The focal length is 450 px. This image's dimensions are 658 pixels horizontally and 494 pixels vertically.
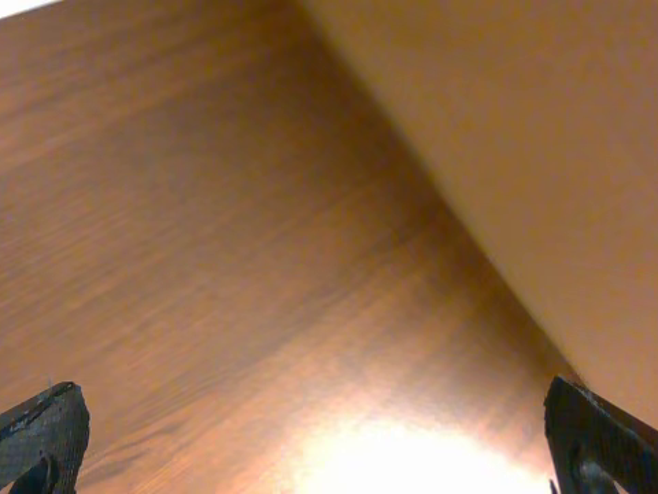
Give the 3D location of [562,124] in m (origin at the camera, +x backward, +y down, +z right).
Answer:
(-0.420, -0.113, 0.213)

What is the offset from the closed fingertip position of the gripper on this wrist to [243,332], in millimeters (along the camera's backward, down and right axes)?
(-324, 47, -75)

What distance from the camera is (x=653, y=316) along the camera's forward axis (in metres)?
0.44

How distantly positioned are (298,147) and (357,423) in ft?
0.98

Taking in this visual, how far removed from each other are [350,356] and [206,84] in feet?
1.09

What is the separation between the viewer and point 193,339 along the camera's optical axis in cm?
40.0

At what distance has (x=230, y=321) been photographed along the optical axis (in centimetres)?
41.7

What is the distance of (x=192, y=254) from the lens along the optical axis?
0.42 m

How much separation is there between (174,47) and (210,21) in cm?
6.1

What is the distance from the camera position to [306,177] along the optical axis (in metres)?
0.49

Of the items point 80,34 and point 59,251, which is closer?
point 59,251

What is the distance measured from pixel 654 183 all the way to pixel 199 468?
1.482ft

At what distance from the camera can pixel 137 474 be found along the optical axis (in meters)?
0.35

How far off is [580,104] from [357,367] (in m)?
0.31

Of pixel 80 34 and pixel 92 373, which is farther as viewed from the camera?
pixel 80 34

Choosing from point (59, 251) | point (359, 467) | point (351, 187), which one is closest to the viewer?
point (59, 251)

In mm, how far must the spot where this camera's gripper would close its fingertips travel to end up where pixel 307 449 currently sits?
347

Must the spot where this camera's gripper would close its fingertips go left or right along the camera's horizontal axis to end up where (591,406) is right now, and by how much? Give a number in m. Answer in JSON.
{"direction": "right", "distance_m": 0.053}

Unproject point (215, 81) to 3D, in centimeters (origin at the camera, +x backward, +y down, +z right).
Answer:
(-49.2, -18.6, -12.8)

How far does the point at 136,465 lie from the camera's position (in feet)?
1.17

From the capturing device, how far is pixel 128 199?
1.370ft

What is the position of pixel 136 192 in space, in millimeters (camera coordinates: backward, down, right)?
(-422, -53, -189)

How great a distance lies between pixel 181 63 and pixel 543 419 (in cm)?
50.3

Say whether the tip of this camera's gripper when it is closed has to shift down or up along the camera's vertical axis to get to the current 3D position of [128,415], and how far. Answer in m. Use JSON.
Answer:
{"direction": "down", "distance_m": 0.107}

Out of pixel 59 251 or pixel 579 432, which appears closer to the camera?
pixel 579 432

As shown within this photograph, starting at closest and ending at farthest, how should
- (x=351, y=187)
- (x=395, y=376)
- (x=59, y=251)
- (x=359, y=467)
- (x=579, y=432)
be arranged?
(x=579, y=432), (x=59, y=251), (x=359, y=467), (x=395, y=376), (x=351, y=187)

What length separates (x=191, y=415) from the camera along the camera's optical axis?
1.251ft
